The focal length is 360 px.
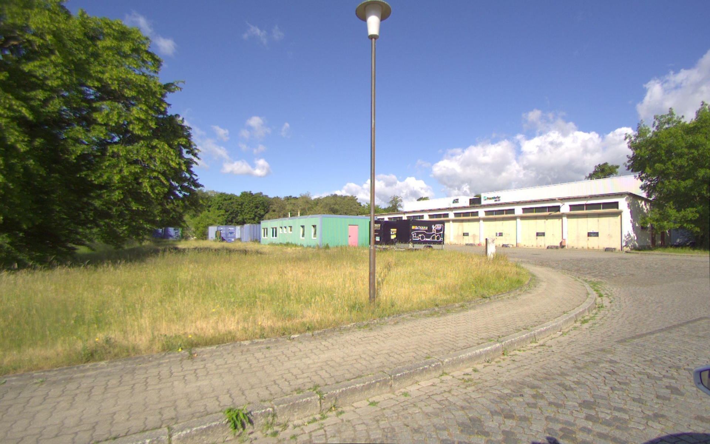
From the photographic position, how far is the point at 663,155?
38587 millimetres

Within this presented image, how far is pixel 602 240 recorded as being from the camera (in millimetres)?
38172

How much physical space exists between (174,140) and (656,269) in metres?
20.3

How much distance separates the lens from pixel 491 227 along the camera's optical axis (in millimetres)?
50387

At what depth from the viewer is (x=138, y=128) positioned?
12701 millimetres

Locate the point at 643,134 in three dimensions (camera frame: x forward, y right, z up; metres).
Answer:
(35.64, 27.99, 8.47)

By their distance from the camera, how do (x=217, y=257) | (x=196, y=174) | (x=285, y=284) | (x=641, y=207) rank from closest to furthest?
(x=285, y=284) < (x=217, y=257) < (x=196, y=174) < (x=641, y=207)

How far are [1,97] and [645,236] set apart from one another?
49.5m

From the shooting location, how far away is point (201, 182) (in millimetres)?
16240

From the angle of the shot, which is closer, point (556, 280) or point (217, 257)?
point (556, 280)

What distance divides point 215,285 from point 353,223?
81.4 ft

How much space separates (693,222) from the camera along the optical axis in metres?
32.3

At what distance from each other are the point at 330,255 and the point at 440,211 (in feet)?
150

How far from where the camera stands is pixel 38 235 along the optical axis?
1509 cm

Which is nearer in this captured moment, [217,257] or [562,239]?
[217,257]

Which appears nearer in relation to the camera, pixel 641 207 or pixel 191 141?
pixel 191 141

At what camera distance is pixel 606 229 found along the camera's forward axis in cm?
3784

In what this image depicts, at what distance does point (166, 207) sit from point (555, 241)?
1617 inches

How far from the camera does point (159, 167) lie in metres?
13.4

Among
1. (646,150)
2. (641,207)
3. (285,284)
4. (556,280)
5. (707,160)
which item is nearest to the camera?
(285,284)

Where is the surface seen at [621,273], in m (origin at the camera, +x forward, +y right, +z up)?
(14.23, 10.31, -1.83)

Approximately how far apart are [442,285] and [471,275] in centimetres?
162

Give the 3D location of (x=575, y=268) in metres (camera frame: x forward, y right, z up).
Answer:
(16.19, 9.69, -1.88)
